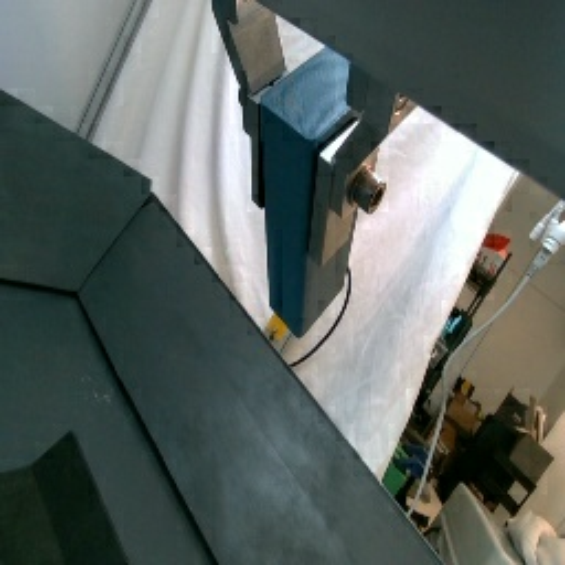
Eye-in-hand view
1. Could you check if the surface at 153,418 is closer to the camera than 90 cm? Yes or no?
yes
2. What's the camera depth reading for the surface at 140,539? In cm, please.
36.2
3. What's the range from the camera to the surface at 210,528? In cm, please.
41.1
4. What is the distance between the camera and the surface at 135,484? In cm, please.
40.5
